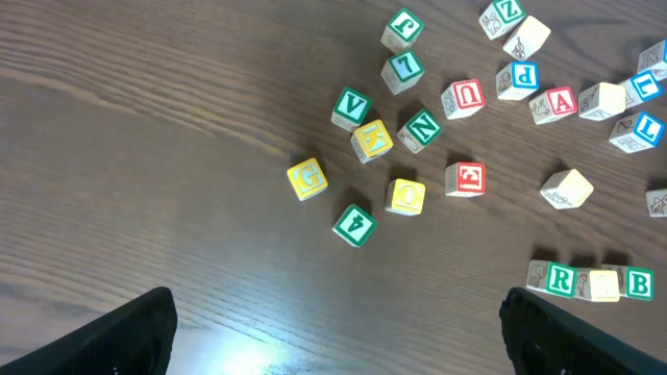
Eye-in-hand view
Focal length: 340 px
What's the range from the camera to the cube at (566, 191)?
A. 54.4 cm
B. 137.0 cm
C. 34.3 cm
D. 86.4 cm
C. 34.3 cm
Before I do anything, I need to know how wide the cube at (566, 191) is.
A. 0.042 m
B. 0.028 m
A. 0.042 m
